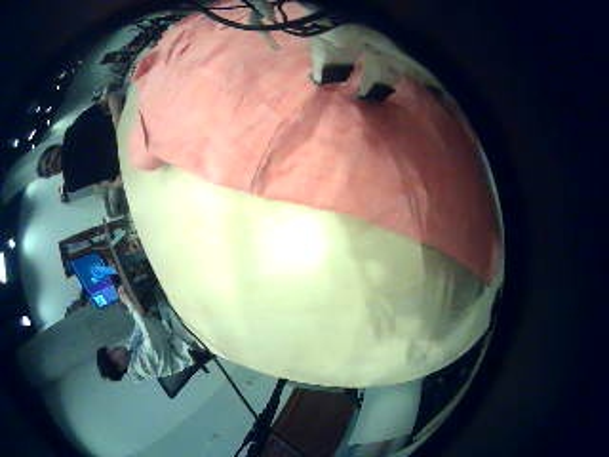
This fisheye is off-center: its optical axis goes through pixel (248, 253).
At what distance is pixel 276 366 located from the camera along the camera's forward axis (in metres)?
0.163

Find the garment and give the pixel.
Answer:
(305,124)

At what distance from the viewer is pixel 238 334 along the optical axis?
181 millimetres

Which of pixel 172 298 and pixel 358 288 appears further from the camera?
pixel 172 298

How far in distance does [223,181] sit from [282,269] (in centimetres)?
7.7

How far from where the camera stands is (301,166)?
62mm

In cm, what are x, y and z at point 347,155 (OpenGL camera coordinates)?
(4.3, 4.3, -4.6)

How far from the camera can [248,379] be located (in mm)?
1293

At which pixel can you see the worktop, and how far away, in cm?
[305,286], 9.9 cm

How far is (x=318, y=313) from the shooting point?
10.0 centimetres

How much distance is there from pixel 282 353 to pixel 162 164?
0.843ft

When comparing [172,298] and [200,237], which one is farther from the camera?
[172,298]

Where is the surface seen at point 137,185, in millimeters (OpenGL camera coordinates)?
(-211, 129, -211)

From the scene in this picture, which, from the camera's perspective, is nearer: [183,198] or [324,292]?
[324,292]

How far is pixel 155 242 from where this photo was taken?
238mm

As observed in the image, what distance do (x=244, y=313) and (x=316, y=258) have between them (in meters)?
0.105

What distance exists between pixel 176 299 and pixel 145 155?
276 millimetres

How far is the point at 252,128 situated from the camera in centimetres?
6.8

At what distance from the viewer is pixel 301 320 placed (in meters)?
0.112
